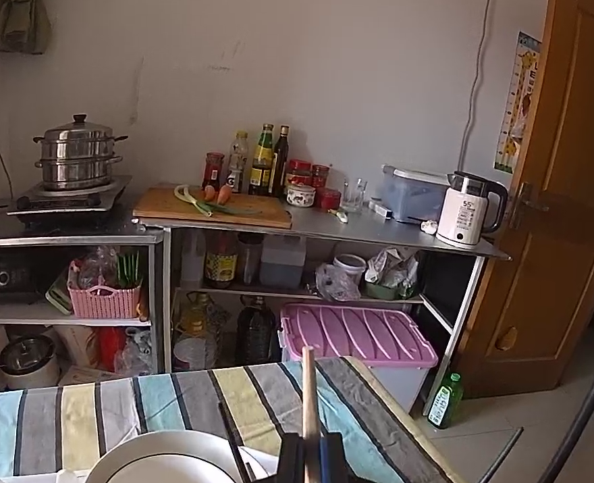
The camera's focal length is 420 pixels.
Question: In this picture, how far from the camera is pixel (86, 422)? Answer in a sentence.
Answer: From the viewpoint of this photo, pixel (86, 422) is 396 millimeters away.

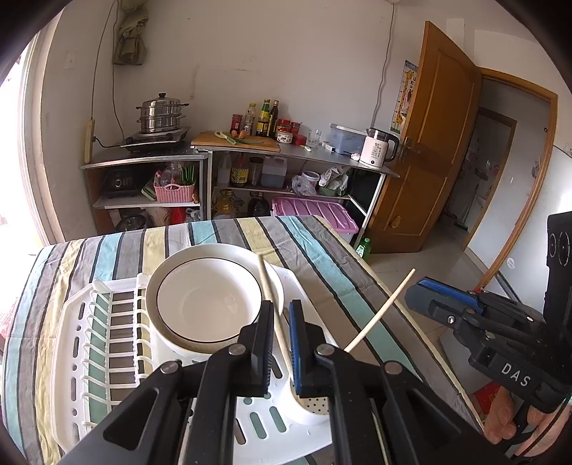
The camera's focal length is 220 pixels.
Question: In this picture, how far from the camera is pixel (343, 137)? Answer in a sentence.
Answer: From the viewpoint of this photo, pixel (343, 137) is 1232 millimeters away.

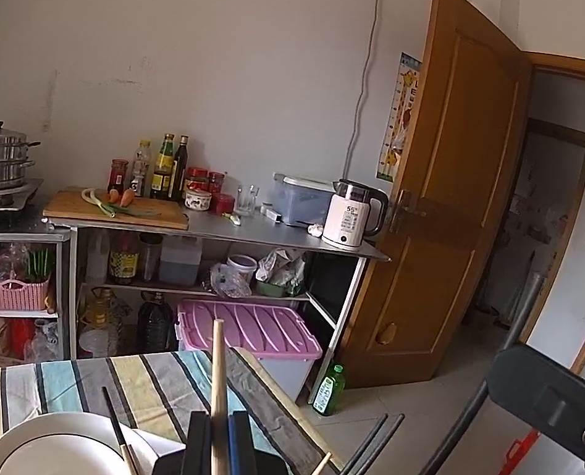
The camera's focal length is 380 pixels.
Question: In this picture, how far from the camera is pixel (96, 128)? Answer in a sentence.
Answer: From the viewpoint of this photo, pixel (96, 128) is 1290 millimeters away.

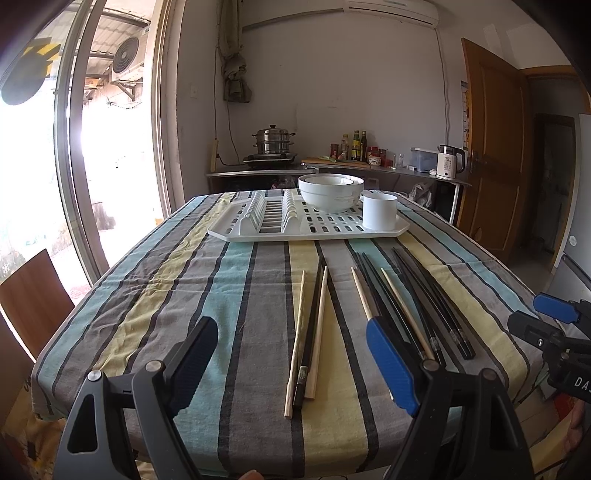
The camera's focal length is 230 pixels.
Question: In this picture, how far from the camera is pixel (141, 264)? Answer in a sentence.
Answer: From the viewpoint of this photo, pixel (141, 264) is 324 millimeters away.

